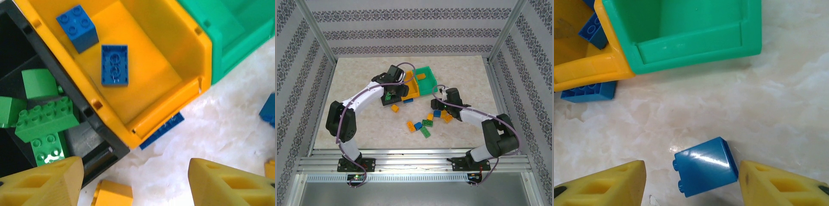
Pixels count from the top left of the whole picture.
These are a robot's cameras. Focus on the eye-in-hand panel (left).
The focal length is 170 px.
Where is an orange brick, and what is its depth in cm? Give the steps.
Pixel: (112, 193)
Edge pixels: (94, 193), (132, 193)
Size in pixels = 132 - 94 = 38 px
True size ≈ 4.3 cm
Depth = focal length · true size / size in pixels = 170 · 4.3 / 38 = 19.2 cm
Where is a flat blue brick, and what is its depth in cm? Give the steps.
Pixel: (165, 126)
Edge pixels: (139, 146), (181, 115)
Size in pixels = √((181 - 139)² + (146 - 115)²) = 52 px
True size ≈ 6.4 cm
Depth = focal length · true size / size in pixels = 170 · 6.4 / 52 = 20.9 cm
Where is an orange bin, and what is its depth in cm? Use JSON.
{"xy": [193, 55], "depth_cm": 17.5}
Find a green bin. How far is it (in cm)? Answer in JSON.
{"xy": [241, 47], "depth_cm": 19.3}
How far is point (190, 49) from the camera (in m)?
0.172
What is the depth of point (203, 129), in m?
0.229
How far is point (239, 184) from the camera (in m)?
0.071
